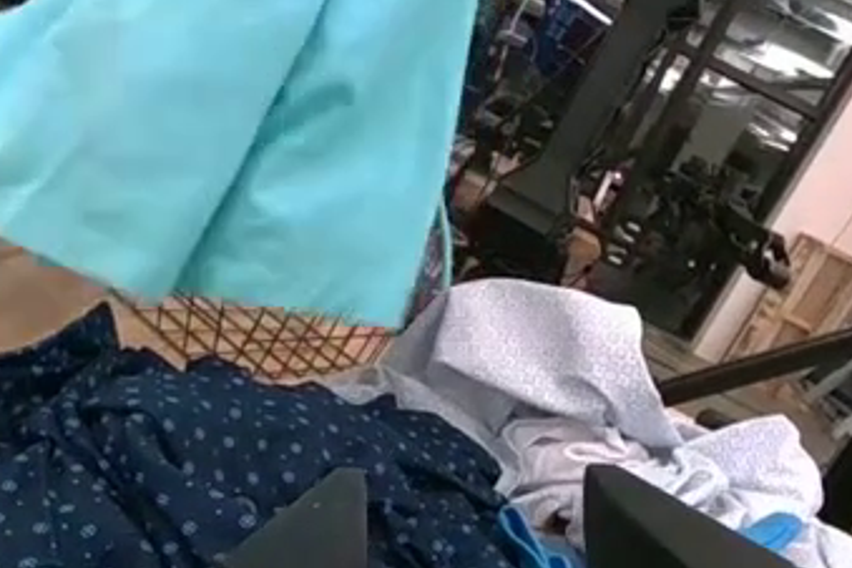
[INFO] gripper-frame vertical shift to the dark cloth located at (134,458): down by 3.0 in
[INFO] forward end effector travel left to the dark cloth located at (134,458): 6.6 in
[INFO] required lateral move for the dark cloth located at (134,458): left
